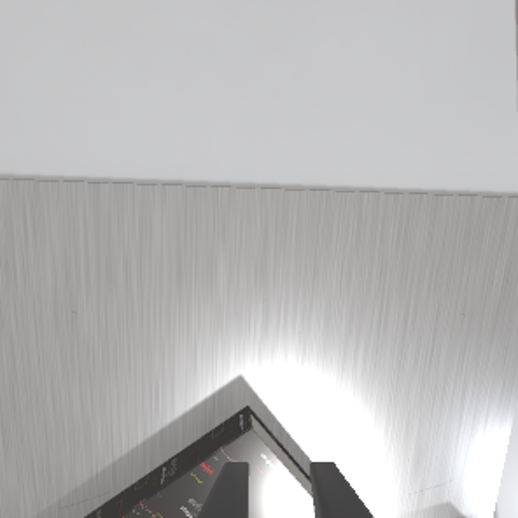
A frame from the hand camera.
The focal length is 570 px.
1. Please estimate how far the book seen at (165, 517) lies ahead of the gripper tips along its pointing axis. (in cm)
15.5
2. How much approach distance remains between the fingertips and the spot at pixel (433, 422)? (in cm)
19.0
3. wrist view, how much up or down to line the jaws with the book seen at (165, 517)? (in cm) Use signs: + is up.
-13.3
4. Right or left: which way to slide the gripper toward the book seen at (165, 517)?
left
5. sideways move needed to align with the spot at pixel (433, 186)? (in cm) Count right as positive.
9.5
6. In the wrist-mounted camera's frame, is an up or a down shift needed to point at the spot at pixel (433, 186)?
up
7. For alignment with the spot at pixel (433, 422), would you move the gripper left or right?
right
